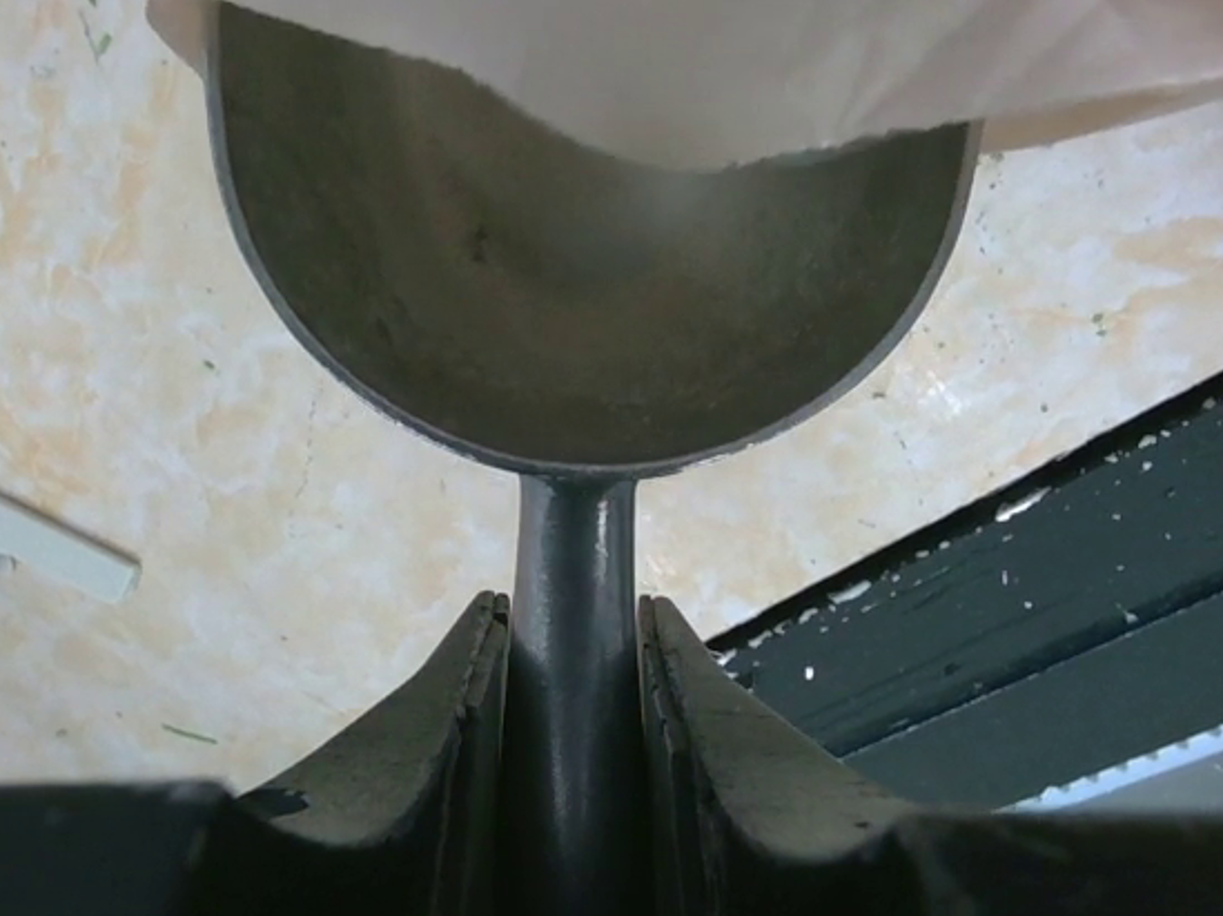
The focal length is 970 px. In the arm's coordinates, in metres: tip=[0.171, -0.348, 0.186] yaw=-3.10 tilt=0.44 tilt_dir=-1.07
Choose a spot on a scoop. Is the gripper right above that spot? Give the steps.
Scoop: pixel (598, 315)
Spot straight below the gripper: (576, 620)
Offset right in the picture: about -0.001 m
Offset up in the picture: about 0.043 m
Picture right, in the arm's axes = (cos(yaw), sin(yaw)) = (cos(-3.10), sin(-3.10)) = (-0.999, -0.042)
Picture up, in the arm's axes = (-sin(yaw), cos(yaw)) = (0.042, -0.999)
Move = offset right * picture right + offset up * picture up = -0.001 * (-0.999, -0.042) + 0.043 * (0.042, -0.999) = (0.003, -0.043) m
Goal = tip + move = (0.171, -0.348) + (0.003, -0.043) = (0.174, -0.391) m
Distance to move = sqrt(0.003^2 + (-0.043)^2) = 0.043 m
Lined up (within 0.02 m)? 0.043 >= 0.02, so no
